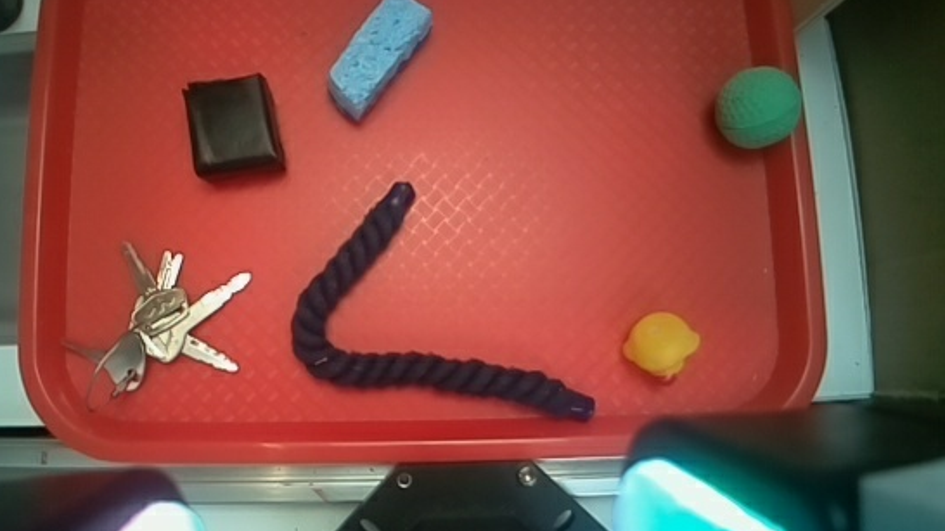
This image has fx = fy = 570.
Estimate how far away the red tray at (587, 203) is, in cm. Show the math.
Actual size ≈ 40.7 cm
Edges: (28, 178), (809, 178)
Apparent size = 809 − 28 = 781 px
Distance = focal length × actual size / apparent size = 570 × 40.7 / 781 = 29.7 cm
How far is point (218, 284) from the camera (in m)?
0.297
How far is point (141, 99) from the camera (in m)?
0.305
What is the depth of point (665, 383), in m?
0.294
